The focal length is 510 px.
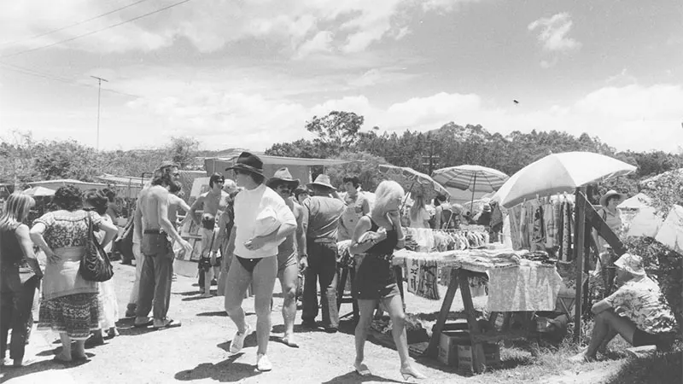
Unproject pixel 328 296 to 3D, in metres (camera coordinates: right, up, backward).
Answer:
(-0.17, -1.31, -6.40)

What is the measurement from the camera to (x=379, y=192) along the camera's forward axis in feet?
15.7

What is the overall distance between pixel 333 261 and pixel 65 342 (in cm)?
303

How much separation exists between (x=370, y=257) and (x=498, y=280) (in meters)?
1.50

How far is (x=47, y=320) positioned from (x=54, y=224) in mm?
882

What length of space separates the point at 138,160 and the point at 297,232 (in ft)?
174

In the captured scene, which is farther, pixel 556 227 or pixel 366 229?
pixel 556 227

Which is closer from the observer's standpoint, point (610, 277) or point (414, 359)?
point (414, 359)

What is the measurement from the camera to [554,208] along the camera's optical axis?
7.00m

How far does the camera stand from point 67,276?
15.6ft

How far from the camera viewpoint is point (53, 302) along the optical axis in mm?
4734

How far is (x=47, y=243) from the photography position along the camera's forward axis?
15.4ft

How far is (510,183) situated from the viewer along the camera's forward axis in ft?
23.7

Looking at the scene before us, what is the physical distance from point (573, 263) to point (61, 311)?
5.85 m

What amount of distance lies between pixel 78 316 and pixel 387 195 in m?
3.08

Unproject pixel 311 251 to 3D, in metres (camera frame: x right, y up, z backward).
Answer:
(-0.38, -0.74, -6.40)

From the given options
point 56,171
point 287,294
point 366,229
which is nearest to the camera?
point 366,229

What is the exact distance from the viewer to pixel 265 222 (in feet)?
15.2

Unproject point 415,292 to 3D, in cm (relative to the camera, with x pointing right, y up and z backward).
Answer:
(86, -117, -597)

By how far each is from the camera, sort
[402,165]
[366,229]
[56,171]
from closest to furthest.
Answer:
1. [366,229]
2. [56,171]
3. [402,165]

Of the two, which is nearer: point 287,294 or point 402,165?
point 287,294

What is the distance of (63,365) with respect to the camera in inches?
188

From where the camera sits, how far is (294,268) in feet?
18.8
